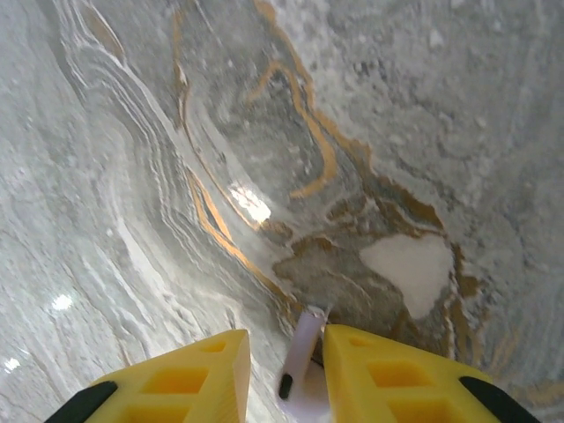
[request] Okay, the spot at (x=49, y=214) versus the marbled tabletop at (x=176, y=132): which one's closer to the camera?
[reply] The marbled tabletop at (x=176, y=132).
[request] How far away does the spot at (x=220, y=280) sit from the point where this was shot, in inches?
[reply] Roughly 3.9 in.
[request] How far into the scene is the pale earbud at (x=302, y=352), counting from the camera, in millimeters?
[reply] Roughly 91 mm.
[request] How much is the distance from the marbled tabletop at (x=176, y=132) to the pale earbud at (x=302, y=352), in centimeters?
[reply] Roughly 6.6 cm.
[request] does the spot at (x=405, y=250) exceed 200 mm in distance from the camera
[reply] No.
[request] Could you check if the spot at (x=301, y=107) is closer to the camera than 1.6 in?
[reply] No.
